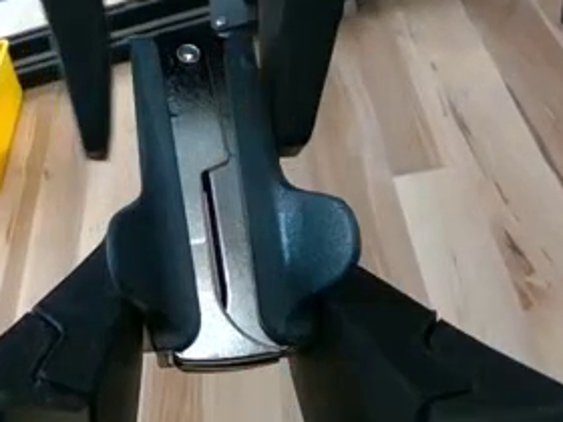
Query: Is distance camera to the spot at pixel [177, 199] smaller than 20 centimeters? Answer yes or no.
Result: yes
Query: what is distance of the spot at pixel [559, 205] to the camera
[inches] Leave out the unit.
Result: 16.0
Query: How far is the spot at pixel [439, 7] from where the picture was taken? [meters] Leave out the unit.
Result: 0.538
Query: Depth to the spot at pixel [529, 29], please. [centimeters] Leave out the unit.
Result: 50.1
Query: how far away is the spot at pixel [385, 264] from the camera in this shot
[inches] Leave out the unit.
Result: 16.0
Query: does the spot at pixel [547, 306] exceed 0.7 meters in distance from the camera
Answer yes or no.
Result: no
